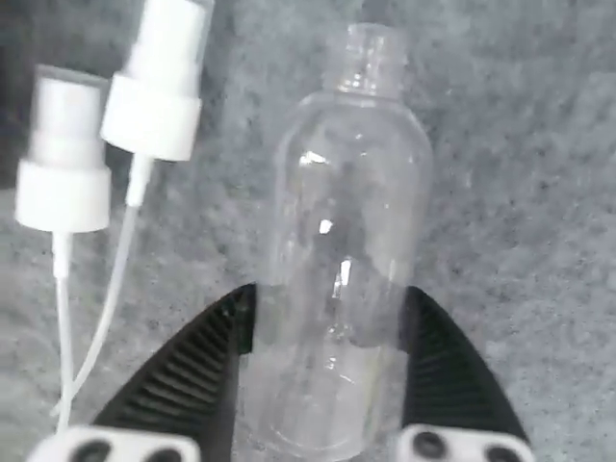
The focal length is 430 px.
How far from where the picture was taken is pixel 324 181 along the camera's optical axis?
116 millimetres

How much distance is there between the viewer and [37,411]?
15.7 cm

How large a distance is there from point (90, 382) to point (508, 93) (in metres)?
0.166

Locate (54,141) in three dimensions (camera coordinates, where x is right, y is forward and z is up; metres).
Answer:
(-0.069, 0.114, 0.024)

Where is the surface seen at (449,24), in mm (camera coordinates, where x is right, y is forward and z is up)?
(36, 119, 57)

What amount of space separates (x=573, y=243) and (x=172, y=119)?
128 mm

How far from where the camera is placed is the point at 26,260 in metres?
0.139

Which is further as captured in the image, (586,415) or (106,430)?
(586,415)

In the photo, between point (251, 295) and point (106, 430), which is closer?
point (106, 430)

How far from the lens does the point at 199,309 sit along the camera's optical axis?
0.145 metres

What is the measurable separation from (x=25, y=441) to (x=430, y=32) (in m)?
0.198

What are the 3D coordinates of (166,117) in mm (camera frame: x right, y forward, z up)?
(-38, 111, 29)

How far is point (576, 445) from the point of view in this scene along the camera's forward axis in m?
0.169

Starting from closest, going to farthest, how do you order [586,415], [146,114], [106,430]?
[106,430] → [146,114] → [586,415]

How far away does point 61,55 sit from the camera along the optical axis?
0.120 metres

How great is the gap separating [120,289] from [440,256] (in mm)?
105

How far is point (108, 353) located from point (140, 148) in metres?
0.078

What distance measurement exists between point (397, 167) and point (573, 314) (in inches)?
3.45

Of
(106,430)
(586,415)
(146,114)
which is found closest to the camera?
(106,430)

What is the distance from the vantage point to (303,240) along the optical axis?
0.123 m

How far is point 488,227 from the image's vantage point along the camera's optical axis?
0.138 meters

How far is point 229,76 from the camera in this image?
4.80 inches
